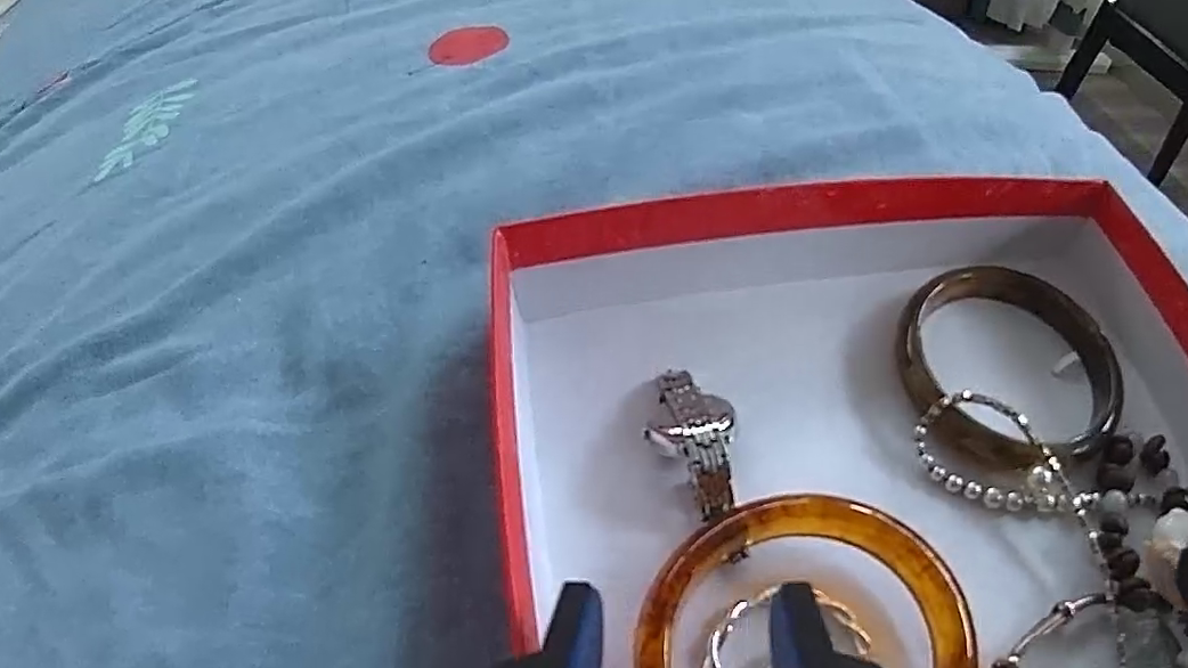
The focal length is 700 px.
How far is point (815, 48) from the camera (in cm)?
31.3
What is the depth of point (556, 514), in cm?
17.5
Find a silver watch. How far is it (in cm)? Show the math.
Position in the image: (693, 425)
Endpoints: (676, 456), (734, 416)
Apparent size = √((734 - 676)² + (456 - 416)²) = 70 px
Real size ≈ 1.8 cm
Depth = focal length · real size / apparent size = 700 · 1.8 / 70 = 18.0 cm
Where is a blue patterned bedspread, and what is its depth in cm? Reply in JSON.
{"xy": [141, 471], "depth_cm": 16.5}
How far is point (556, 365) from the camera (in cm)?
19.9
